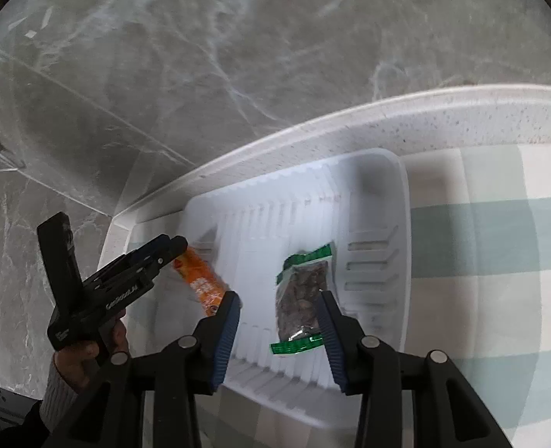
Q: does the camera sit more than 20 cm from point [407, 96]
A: No.
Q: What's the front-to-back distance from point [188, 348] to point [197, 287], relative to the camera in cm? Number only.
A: 15.8
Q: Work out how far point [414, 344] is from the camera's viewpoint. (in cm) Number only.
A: 11.8
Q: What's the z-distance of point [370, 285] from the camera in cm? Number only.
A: 15.3
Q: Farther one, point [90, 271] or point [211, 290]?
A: point [90, 271]
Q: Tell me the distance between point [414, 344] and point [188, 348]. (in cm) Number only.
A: 13.3
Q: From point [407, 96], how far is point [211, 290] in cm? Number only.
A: 23.9
